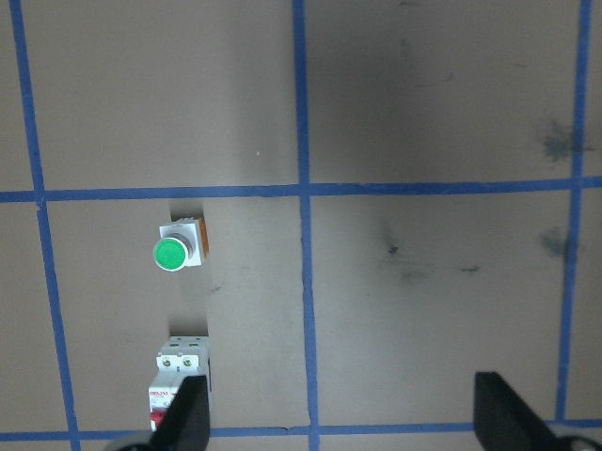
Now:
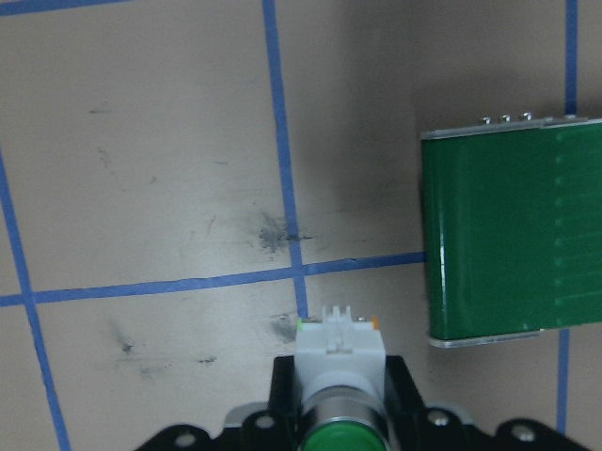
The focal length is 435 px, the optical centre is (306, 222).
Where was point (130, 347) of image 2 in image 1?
[395, 248]
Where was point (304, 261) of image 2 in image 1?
[584, 173]
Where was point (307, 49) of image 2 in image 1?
out of view
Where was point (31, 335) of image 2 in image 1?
[299, 229]
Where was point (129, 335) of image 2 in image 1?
[397, 237]
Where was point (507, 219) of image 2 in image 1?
out of view
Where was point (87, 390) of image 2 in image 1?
[343, 291]
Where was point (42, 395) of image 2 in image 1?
[297, 293]
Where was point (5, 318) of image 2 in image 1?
[276, 209]
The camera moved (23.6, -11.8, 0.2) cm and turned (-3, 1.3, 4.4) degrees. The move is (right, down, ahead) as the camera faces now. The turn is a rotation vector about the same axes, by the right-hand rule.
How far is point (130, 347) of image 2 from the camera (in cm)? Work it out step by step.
Match in image 1: (395, 248)
Lens distortion: small
Without the rotation = (395, 248) rotated by (3, -1.3, -4.4) degrees = (386, 219)
Disparity in x = 386 − 130 = 256 px
Pixels from centre = 386 − 306 = 80 px
Depth = (focal length × move right − pixels from centre × move ahead) / disparity = (435 × 23.6 − 80 × 0.2) / 256 = (10266 − 16) / 256 = 10250 / 256 = 40.0 cm
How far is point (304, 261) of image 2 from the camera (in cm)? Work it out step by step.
Match in image 1: (584, 173)
Lens distortion: small
Without the rotation = (584, 173) rotated by (3, -1.3, -4.4) degrees = (567, 130)
Disparity in x = 567 − 304 = 263 px
Pixels from centre = 567 − 306 = 261 px
Depth = (focal length × move right − pixels from centre × move ahead) / disparity = (435 × 23.6 − 261 × 0.2) / 263 = (10266 − 52.2) / 263 = 10213.8 / 263 = 38.8 cm
